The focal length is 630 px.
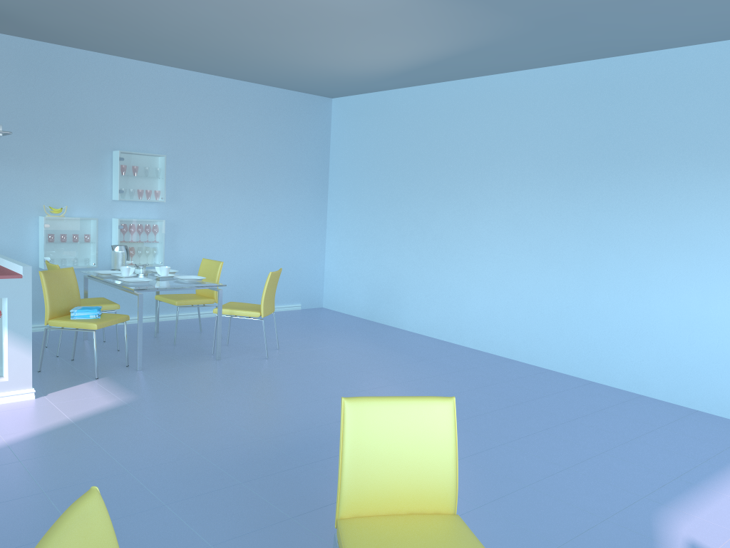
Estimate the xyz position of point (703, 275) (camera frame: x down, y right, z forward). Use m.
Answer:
(0.01, 2.28, 4.25)

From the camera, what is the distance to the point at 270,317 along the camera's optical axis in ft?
22.6

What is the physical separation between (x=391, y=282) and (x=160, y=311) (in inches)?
94.1

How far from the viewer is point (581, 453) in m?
3.39

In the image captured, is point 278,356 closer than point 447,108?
Yes

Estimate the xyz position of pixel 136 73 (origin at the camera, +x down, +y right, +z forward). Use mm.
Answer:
(-1877, -2144, 5933)

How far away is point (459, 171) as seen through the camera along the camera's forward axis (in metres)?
5.92

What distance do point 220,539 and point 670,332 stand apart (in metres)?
3.42

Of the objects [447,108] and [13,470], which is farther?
[447,108]

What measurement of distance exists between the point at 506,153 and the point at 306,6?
7.57 feet

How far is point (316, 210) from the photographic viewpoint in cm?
750

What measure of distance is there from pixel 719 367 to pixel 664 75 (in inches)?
82.7

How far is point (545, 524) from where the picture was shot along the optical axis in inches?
102

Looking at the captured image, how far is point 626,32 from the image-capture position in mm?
4233

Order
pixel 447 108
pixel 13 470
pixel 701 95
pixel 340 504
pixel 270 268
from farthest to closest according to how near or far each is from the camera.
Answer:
pixel 270 268, pixel 447 108, pixel 701 95, pixel 13 470, pixel 340 504

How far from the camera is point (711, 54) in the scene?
172 inches

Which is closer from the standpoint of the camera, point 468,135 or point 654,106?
point 654,106

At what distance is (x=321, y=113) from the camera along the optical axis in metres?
7.39

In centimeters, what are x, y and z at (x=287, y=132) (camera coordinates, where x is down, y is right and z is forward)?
(-159, -87, 712)

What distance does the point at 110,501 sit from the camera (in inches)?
102

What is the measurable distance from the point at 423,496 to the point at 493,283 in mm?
3959

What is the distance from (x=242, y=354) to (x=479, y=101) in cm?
312

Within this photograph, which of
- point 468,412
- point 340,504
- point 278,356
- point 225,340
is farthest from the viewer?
point 225,340
